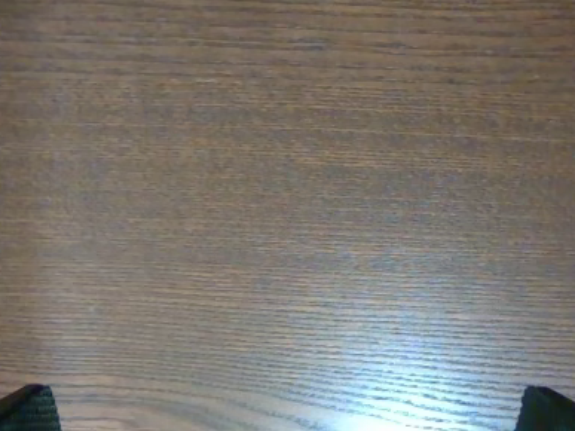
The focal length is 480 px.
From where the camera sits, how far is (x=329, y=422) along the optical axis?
24.2cm

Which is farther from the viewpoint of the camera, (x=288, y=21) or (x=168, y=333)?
(x=168, y=333)

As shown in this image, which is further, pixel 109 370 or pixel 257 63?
pixel 109 370

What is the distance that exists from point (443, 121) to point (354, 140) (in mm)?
41

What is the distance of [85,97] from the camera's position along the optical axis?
0.21m

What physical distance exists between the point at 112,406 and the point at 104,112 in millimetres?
146

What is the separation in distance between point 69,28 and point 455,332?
226 mm

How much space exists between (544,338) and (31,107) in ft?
0.87

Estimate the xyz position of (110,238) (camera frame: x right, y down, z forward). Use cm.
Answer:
(-8.3, 1.1, 22.5)

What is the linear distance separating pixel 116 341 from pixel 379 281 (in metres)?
0.13

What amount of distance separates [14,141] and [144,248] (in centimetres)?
7.6

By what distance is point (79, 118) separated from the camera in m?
0.22

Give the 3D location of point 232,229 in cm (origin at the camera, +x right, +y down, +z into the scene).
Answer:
(-2.6, 0.7, 22.5)

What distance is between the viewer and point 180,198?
0.22m

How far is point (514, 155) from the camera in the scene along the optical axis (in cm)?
22.0

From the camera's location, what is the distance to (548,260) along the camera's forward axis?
229 millimetres

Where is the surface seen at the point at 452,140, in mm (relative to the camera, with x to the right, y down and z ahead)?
(74, -34, 219)

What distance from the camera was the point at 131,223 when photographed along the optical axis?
8.83 inches

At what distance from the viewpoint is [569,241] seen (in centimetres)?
22.7

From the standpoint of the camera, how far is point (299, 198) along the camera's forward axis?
8.78 inches

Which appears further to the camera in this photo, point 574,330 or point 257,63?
point 574,330
